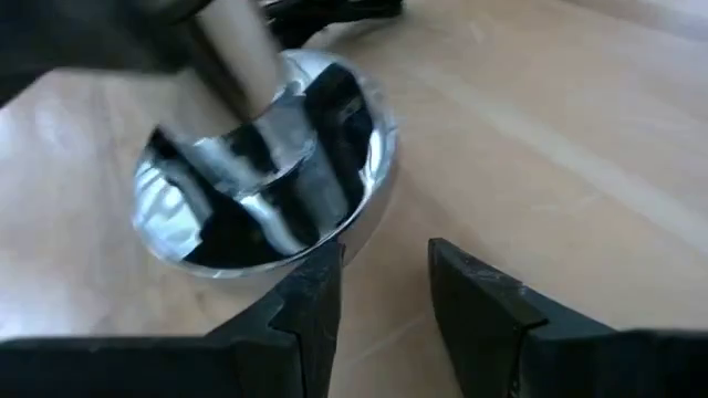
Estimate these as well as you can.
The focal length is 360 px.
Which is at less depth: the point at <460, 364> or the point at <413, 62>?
point at <460, 364>
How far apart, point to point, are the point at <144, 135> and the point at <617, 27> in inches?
9.0
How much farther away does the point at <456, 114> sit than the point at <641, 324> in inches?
2.1
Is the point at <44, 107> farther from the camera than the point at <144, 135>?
Yes
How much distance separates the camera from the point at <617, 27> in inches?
5.5
